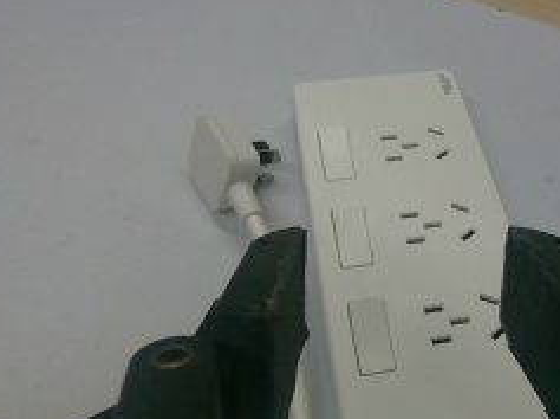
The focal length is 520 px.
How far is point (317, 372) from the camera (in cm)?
21.1
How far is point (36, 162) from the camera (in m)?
0.262
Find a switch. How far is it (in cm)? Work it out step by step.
Location: (367, 311)
Endpoints: (365, 298), (377, 373)
Apparent size = √((377 - 365)² + (373 - 298)²) = 76 px
Real size ≈ 2.9 cm
Depth = focal length × real size / apparent size = 520 × 2.9 / 76 = 19.8 cm
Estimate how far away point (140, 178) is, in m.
0.260
